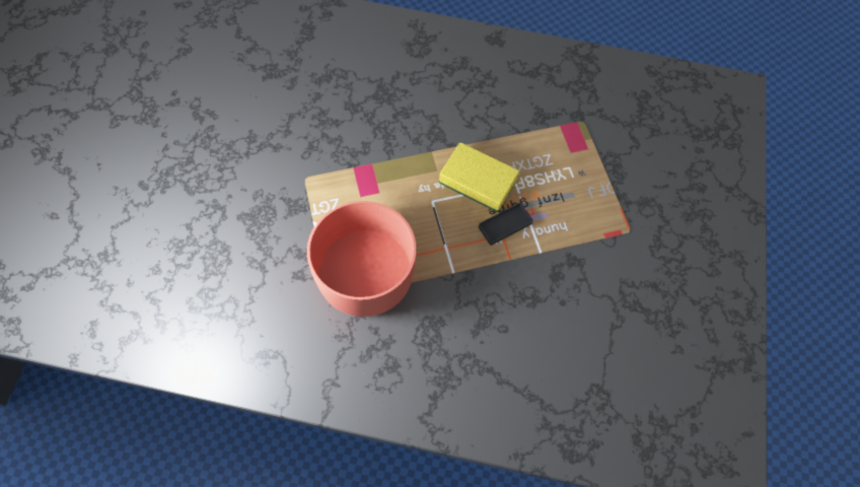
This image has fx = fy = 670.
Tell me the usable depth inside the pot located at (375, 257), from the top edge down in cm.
8

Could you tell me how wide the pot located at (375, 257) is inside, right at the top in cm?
15

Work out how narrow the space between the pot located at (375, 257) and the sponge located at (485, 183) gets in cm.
12

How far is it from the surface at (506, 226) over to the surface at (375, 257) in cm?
21

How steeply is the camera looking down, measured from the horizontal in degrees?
65

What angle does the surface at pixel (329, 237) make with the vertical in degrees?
5

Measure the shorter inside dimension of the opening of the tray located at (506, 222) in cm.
4

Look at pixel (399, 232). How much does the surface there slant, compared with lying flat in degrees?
87

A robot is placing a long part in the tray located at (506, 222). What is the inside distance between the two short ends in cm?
8

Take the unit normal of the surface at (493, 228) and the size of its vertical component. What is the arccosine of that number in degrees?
0

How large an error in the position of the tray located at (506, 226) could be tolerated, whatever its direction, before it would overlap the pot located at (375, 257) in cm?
12

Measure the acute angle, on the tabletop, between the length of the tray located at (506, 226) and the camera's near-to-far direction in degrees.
56

